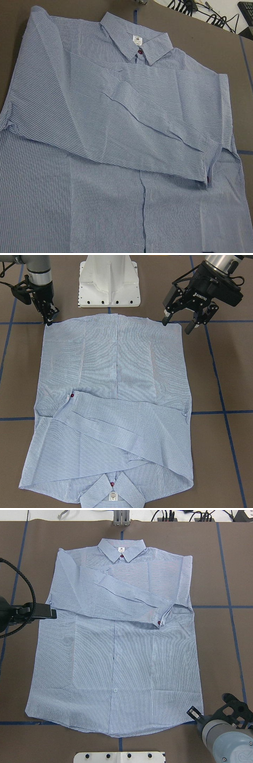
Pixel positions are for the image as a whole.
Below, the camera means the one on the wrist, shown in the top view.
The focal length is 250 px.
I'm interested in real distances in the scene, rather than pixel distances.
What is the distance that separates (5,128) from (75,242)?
0.205 metres

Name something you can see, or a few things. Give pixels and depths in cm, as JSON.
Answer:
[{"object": "folded sleeves", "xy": [126, 131], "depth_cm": 47.3}]

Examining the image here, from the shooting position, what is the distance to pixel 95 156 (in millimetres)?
430

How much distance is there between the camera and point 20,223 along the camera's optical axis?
1.133ft

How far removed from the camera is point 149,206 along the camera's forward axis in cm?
44.9

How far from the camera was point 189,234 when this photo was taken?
0.470m

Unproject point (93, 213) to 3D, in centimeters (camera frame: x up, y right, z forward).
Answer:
(-14.2, -5.5, 39.8)

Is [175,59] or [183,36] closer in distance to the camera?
[175,59]

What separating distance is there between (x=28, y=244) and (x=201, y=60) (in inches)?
23.21

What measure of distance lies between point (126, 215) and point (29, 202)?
163mm

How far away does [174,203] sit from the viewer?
47.6 cm

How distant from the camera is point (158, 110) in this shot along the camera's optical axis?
53.4 centimetres

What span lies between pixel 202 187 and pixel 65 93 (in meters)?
0.338

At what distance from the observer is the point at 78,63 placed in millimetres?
483

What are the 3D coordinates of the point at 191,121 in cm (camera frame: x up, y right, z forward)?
(1.2, 15.0, 57.0)

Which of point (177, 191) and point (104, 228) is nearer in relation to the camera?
point (104, 228)

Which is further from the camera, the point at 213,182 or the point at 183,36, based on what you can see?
the point at 183,36

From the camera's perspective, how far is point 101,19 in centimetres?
55.2
